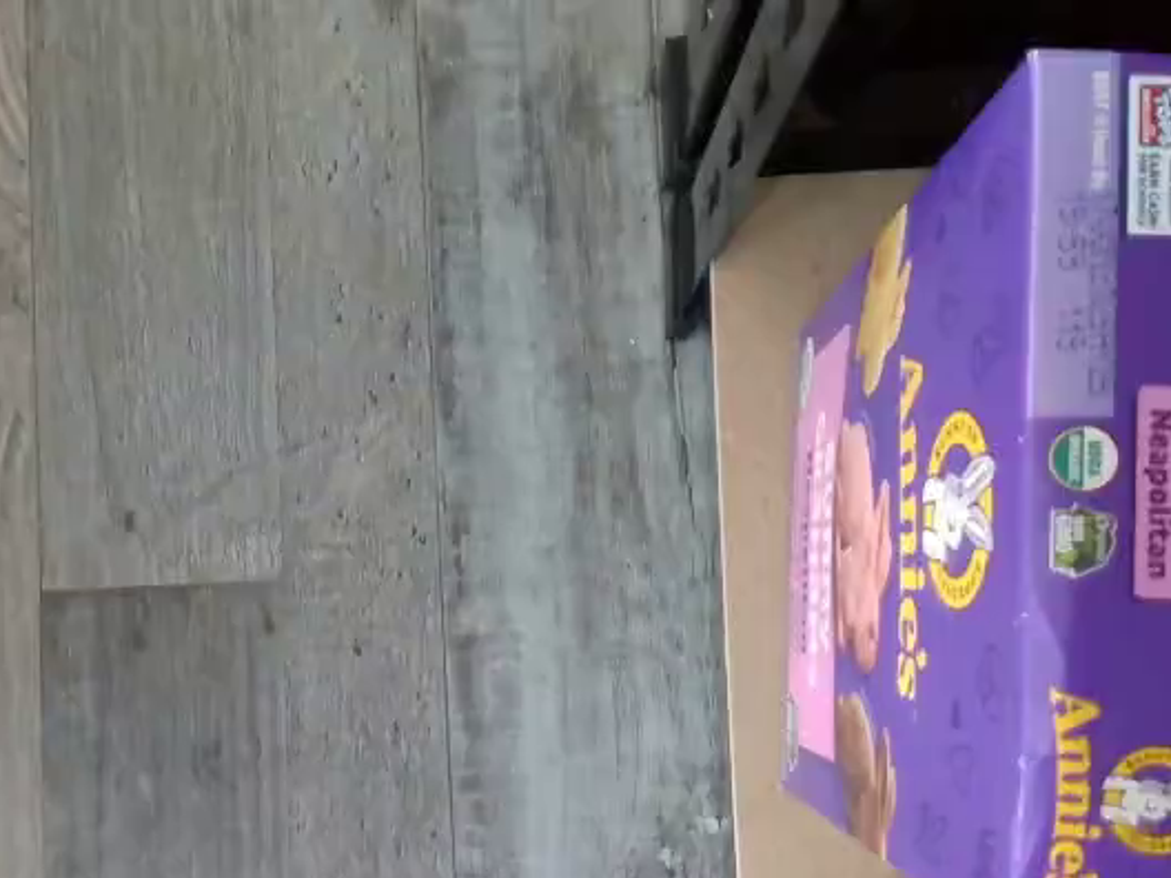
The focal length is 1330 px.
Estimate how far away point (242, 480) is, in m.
0.48
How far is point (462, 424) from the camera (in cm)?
48.0
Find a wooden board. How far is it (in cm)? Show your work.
Position in the image: (151, 182)
Opposite edges: (37, 294), (272, 291)
Span in pixels = √((272 − 37)² + (294 − 291)²) = 235 px
Actual span ≈ 8.5 cm
Depth = focal length × actual span ÷ span in pixels = 1330 × 8.5 ÷ 235 = 48.1 cm
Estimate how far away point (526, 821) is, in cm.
46.8
